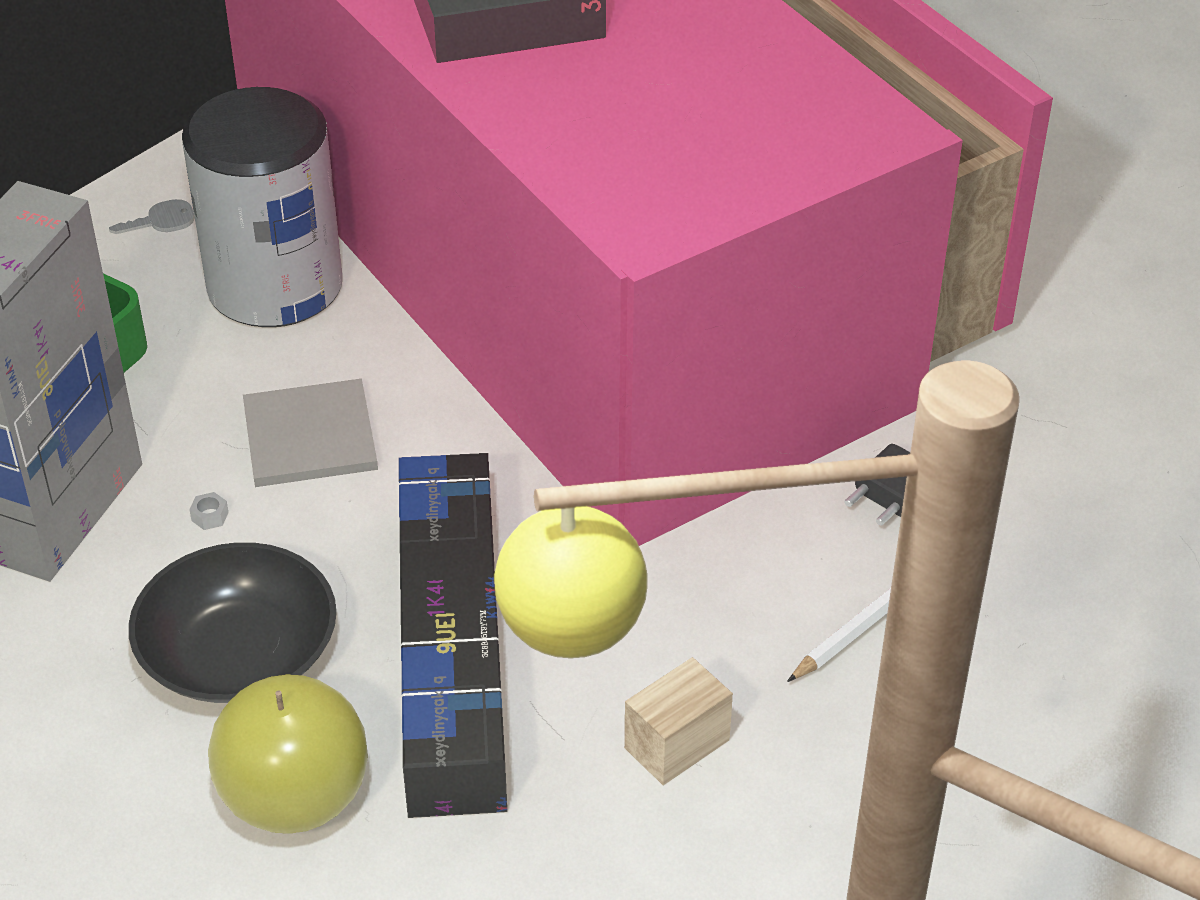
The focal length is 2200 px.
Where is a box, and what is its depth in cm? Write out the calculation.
Pixel: (449, 639)
Edges: (401, 637), (497, 632)
Span in pixels = √((497 - 401)² + (637 - 632)²) = 96 px
Actual span ≈ 4.3 cm
Distance from the camera = focal length × actual span / span in pixels = 2200 × 4.3 / 96 = 98.5 cm
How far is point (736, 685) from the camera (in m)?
1.01
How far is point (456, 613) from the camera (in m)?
0.99
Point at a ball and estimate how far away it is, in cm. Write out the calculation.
Pixel: (571, 583)
Edges: (495, 590), (647, 576)
Span in pixels = √((647 - 495)² + (590 - 576)²) = 153 px
Actual span ≈ 3.9 cm
Distance from the camera = focal length × actual span / span in pixels = 2200 × 3.9 / 153 = 56.1 cm
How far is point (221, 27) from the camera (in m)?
1.61
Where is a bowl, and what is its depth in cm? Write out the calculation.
Pixel: (231, 619)
Edges: (135, 655), (327, 582)
Span in pixels = √((327 - 135)² + (655 - 582)²) = 205 px
Actual span ≈ 9.4 cm
Distance from the camera = focal length × actual span / span in pixels = 2200 × 9.4 / 205 = 100.9 cm
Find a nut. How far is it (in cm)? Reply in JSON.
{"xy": [207, 504], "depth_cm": 108.6}
